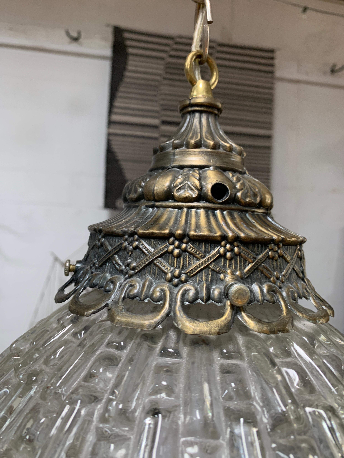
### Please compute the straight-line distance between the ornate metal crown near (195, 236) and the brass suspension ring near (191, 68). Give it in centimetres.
11.9 centimetres or so.

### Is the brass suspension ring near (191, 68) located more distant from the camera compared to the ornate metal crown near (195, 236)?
Yes.

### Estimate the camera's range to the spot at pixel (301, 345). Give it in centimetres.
That's 20.6 centimetres.

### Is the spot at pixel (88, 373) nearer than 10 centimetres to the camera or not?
No.

